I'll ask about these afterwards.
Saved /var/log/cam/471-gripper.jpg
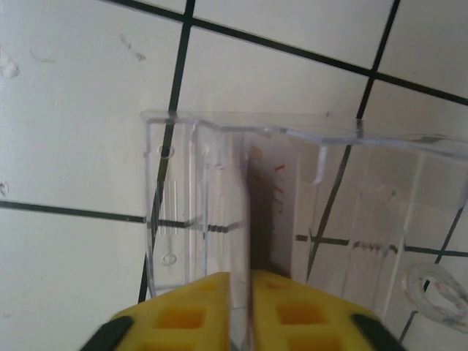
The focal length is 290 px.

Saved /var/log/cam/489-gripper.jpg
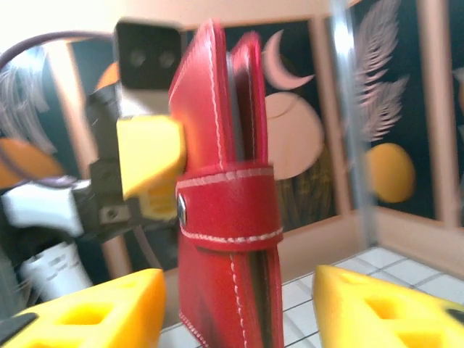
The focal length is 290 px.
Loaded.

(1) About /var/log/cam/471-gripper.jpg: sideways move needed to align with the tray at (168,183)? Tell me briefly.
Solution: Roughly 1.4 inches left.
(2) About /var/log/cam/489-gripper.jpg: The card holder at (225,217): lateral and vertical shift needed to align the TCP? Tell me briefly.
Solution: About 0.1 inches left and 1.2 inches up.
